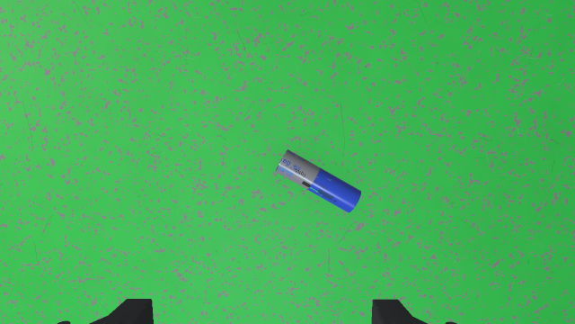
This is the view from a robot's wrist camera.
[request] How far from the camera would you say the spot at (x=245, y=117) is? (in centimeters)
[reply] Roughly 31.6 cm
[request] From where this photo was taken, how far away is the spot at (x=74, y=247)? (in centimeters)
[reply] Roughly 34.9 cm
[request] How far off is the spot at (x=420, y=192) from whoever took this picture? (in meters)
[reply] Roughly 0.319 m
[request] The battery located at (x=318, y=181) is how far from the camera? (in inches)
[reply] Roughly 11.9 in
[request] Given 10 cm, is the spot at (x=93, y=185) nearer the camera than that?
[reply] No
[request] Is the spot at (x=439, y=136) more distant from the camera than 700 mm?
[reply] No
